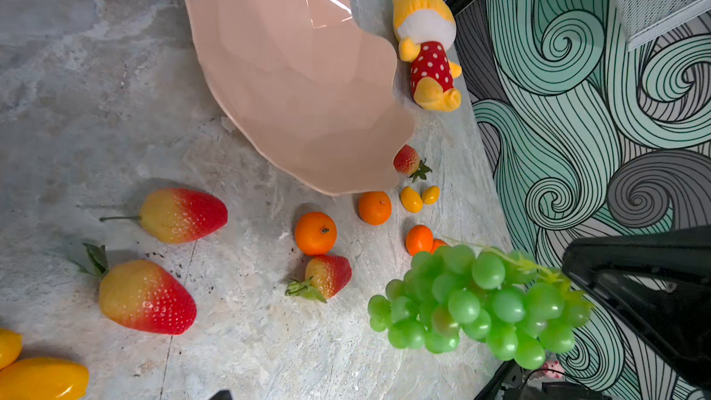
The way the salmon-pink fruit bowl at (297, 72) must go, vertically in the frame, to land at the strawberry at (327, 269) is down.
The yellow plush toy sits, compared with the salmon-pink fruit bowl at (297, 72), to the right in the photo.
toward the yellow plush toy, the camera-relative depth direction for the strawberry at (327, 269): farther
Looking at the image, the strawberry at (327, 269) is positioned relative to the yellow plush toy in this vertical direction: down.
